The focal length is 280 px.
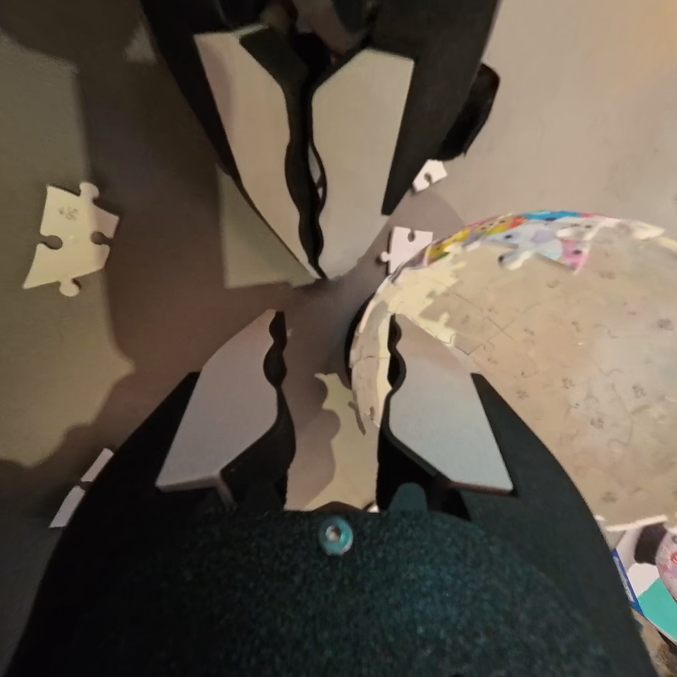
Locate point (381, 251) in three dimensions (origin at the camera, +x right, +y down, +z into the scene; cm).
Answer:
(2.5, -5.1, 16.6)

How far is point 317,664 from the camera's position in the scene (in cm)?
3.7

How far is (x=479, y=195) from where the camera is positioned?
0.182 meters

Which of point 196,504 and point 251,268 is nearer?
point 196,504

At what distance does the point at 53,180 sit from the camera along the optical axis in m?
0.112

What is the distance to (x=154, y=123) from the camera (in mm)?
120

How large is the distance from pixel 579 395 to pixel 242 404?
15.2 centimetres

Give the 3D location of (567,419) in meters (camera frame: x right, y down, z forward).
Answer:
(0.111, 0.039, 0.137)

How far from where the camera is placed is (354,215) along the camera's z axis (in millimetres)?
103

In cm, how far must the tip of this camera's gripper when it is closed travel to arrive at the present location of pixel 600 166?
24.1

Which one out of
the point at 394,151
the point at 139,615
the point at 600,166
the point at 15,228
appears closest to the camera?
the point at 139,615

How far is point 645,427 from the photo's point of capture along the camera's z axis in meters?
0.113

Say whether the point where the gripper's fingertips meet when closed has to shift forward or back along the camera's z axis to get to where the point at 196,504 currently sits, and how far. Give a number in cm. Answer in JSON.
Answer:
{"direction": "back", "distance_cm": 8.6}

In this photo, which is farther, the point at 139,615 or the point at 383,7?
the point at 383,7

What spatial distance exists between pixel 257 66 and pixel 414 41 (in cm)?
4.2

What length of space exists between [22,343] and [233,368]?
0.100 m

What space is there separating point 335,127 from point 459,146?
39mm

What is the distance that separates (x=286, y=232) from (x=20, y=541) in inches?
7.16

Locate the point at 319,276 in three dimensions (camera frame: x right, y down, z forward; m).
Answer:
(-0.010, -0.032, 0.145)

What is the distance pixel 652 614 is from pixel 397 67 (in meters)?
0.481

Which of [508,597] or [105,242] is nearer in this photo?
[508,597]

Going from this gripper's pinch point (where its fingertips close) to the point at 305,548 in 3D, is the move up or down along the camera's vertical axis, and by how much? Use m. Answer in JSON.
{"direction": "down", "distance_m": 0.045}

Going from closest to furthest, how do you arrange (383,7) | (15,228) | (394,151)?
(383,7), (394,151), (15,228)

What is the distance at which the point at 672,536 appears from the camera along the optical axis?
0.291 m

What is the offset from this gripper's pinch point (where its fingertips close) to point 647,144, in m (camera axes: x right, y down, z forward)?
(0.247, -0.145, 0.084)

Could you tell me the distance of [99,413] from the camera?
130 mm

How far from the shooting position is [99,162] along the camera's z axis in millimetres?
116
